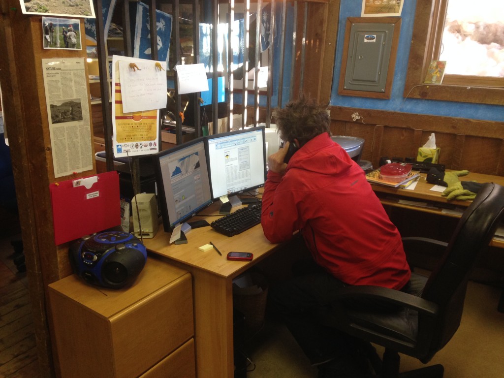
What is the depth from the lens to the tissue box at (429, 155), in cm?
268.0
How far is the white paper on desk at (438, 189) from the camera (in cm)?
234.6
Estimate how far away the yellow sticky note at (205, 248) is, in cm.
172.3
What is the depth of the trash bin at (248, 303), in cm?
217.0
